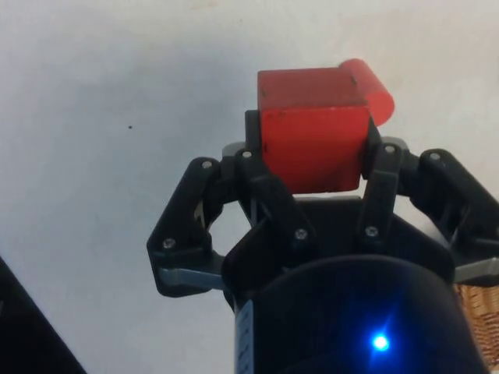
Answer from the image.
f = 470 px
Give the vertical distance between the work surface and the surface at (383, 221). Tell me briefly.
Its height is 9.9 inches.

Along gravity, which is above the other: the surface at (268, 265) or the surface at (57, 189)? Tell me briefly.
It's the surface at (268, 265).

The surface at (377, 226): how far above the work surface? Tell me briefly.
Its height is 10.0 inches.

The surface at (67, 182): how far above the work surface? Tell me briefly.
It's 0.0 inches up.

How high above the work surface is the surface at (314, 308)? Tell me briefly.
It's 11.2 inches up.

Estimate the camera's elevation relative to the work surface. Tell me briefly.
It's 14.0 inches up.

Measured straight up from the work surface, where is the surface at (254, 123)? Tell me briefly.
Its height is 7.0 inches.

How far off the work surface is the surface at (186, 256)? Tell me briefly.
Its height is 9.6 inches.

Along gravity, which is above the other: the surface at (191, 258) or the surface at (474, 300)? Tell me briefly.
The surface at (191, 258) is higher.

